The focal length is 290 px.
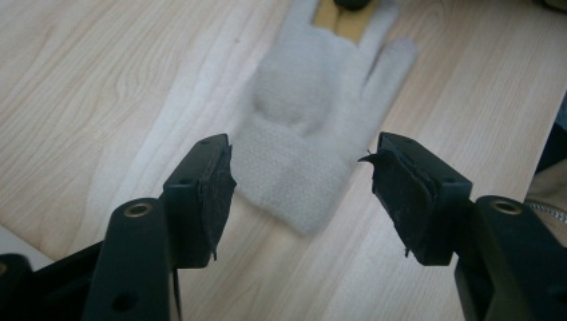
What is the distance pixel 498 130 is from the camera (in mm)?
209

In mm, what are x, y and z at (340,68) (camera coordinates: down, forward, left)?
(-61, 195, -39)

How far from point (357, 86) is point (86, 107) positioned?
18.8 centimetres

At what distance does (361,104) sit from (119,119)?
0.17 m

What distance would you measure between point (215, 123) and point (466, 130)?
0.584ft

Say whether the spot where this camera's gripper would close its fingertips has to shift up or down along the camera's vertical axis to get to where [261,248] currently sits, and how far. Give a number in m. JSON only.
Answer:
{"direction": "down", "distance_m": 0.047}

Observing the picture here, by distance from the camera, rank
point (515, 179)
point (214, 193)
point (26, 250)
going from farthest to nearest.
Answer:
point (515, 179) > point (26, 250) > point (214, 193)

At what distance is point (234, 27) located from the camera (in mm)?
222

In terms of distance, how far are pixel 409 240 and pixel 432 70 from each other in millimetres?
181

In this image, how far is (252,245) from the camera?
6.97 inches

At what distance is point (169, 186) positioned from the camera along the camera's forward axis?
0.07 m

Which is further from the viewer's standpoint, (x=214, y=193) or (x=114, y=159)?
(x=114, y=159)

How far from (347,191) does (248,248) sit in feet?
0.24

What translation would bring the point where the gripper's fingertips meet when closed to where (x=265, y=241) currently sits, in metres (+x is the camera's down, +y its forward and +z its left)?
(0.044, 0.066, 0.021)

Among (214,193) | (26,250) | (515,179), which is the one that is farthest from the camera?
(515,179)

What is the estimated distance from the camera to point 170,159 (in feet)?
0.62

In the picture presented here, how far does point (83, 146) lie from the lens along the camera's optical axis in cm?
18.9

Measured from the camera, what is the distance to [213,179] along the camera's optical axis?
8.5cm

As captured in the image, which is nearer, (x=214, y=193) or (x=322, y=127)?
(x=214, y=193)

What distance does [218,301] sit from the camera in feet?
0.55

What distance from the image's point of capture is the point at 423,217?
0.256 ft

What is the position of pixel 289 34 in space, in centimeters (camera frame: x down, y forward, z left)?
(-8.8, 20.3, -0.5)

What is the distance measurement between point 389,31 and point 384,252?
16.6 centimetres

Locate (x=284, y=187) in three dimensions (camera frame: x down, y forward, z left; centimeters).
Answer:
(1.7, 17.3, -0.1)

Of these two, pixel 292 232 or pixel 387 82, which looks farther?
pixel 387 82

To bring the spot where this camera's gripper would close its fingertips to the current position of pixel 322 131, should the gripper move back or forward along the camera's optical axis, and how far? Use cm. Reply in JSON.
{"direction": "forward", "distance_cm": 7.5}

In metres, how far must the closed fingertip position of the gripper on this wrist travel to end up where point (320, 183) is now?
0.07
